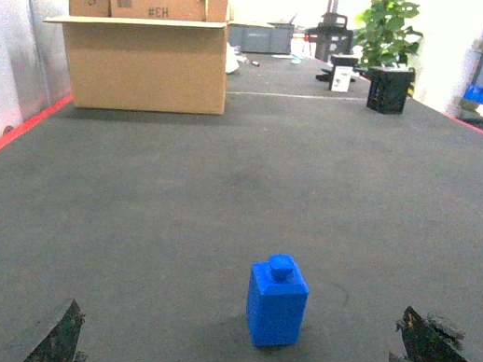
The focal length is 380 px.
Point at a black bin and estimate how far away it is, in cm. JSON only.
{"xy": [392, 81], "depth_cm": 121.2}
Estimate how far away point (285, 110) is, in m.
1.25
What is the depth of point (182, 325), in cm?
39.2
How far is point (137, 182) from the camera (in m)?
0.70
